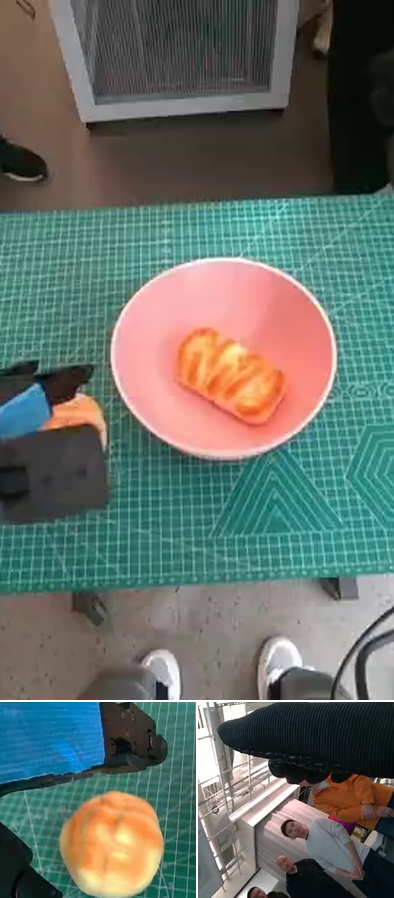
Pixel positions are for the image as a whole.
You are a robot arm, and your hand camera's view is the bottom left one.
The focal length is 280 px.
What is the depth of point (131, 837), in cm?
17.7
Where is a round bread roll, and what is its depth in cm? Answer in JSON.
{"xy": [112, 845], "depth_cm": 17.5}
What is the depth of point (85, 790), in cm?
26.4
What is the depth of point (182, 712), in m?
0.304
